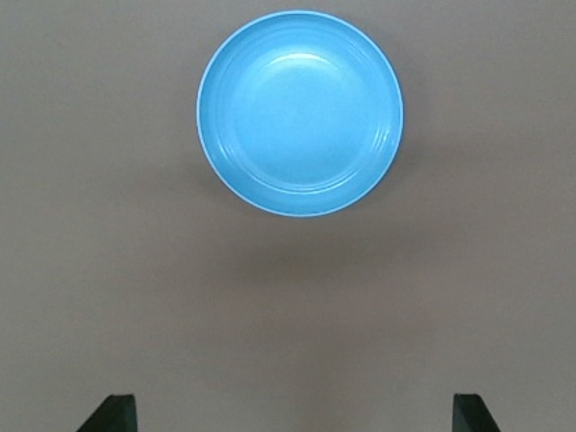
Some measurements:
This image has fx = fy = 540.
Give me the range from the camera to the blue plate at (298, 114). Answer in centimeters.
52.8 cm

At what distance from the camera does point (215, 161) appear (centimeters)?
53.3 cm

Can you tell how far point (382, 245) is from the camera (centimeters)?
57.4 cm

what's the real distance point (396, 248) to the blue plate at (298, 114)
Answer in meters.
0.179 m

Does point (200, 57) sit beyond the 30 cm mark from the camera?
yep

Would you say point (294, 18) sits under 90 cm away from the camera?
yep

